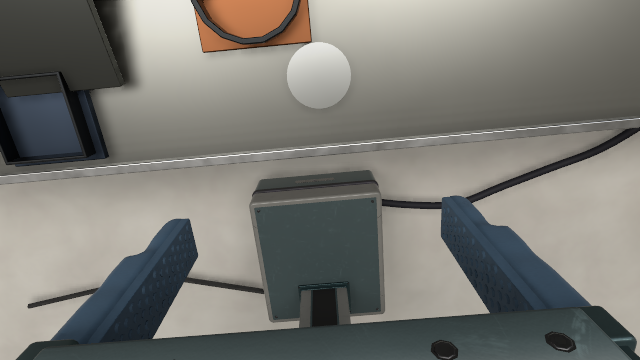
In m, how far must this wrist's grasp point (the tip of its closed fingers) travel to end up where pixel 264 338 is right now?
0.092

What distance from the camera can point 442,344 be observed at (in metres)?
0.066

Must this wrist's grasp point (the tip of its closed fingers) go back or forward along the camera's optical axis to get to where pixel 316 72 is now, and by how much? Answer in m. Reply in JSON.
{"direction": "forward", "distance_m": 0.342}

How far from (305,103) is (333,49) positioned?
8.3cm

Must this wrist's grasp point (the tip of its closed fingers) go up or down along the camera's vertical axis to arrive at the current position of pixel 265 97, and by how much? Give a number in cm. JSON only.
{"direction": "up", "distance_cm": 14.1}

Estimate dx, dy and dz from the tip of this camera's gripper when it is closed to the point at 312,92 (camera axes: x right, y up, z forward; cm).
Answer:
(-0.9, 14.6, 35.2)

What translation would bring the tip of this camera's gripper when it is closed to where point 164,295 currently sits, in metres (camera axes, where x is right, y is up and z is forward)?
(-0.055, -0.021, -0.032)

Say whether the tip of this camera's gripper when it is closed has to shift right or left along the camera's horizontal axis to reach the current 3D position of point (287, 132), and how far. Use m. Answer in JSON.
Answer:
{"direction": "left", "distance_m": 0.047}

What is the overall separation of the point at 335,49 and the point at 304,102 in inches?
3.30

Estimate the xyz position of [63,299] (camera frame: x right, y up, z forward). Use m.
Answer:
(-1.105, -0.515, 1.555)

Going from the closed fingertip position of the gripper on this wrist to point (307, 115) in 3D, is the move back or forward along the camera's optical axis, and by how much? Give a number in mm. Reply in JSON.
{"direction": "forward", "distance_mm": 372}

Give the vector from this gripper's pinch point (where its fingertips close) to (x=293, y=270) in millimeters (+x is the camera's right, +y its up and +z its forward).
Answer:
(-90, -293, 1090)

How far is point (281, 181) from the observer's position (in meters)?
1.320

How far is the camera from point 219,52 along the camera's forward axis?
502 mm

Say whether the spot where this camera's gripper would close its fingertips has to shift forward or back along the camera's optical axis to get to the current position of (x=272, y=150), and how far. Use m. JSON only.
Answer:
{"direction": "forward", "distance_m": 0.378}

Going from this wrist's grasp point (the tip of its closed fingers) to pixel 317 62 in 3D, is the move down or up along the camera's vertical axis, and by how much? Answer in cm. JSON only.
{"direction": "up", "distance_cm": 18.4}

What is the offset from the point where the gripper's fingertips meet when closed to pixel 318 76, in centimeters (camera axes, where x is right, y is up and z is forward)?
(-0.1, 16.6, 34.4)

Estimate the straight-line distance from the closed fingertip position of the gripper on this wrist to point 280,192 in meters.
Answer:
1.069

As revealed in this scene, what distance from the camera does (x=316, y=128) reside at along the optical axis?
54.1 cm

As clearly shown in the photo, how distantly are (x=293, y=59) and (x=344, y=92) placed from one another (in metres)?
0.084
